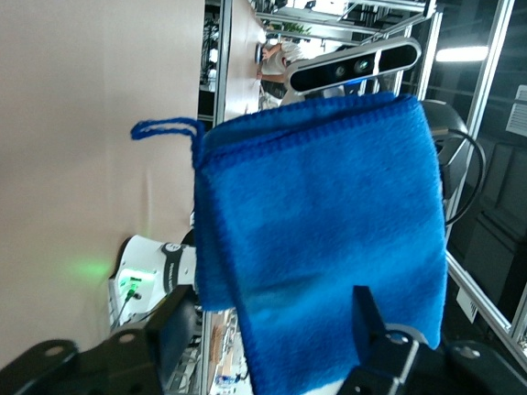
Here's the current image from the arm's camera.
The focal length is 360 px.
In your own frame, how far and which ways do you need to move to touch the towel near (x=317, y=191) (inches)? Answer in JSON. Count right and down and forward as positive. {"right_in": 0.8, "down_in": -2.3, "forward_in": -0.2}
